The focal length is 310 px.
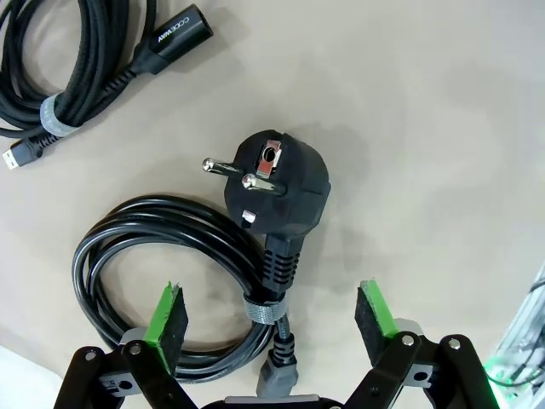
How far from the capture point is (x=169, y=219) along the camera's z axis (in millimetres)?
136

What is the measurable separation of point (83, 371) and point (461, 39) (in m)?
0.202

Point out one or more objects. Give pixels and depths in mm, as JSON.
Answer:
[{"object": "grey strap", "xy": [50, 115], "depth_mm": 107}, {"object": "round two-pin plug", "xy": [278, 183], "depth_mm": 103}]

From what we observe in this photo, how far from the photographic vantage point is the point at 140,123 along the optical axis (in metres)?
0.131

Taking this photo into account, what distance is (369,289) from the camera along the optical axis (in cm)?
12.7

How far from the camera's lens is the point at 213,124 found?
0.131 metres

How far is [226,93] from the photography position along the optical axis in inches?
4.93

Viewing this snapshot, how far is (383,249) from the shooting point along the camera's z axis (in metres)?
0.150

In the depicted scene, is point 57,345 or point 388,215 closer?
point 388,215

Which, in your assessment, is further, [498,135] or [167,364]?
[498,135]

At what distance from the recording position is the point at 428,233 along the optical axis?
146 mm

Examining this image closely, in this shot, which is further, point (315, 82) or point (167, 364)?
point (315, 82)

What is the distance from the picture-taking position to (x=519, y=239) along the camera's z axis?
0.147 meters

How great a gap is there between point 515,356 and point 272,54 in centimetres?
61.2

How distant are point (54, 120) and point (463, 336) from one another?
0.612 feet

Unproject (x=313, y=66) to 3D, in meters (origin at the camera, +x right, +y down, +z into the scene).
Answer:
(0.018, -0.061, 0.120)

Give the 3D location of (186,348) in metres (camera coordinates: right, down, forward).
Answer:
(-0.056, 0.090, 0.182)

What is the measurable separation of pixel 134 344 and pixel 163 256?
6.7cm
